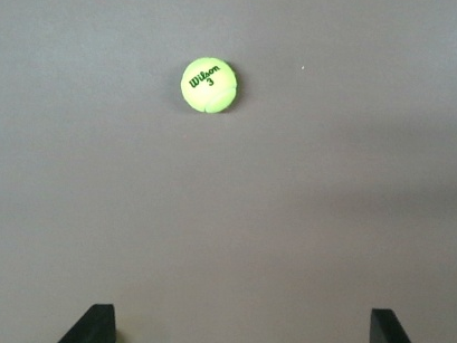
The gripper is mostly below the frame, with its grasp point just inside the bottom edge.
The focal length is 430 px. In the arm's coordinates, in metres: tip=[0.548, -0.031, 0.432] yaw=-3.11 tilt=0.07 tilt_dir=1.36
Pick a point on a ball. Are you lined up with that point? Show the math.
Ball: pixel (208, 85)
Where the gripper would land: (268, 165)
Offset right in the image ≈ -0.069 m
Offset up in the image ≈ 0.108 m
Image right, in the arm's axes = (cos(yaw), sin(yaw)) = (cos(-3.11), sin(-3.11)) = (-1.000, -0.032)
Image up, in the arm's axes = (-sin(yaw), cos(yaw)) = (0.032, -1.000)
Move = offset right × image right + offset up × image up = -0.069 × (-1.000, -0.032) + 0.108 × (0.032, -1.000) = (0.072, -0.106) m
Target = tip + move = (0.548, -0.031) + (0.072, -0.106) = (0.620, -0.137) m
Length of the move = √(0.072² + (-0.106)²) = 0.128 m
Lined up (within 0.02 m)? 0.128 ≥ 0.02, so no
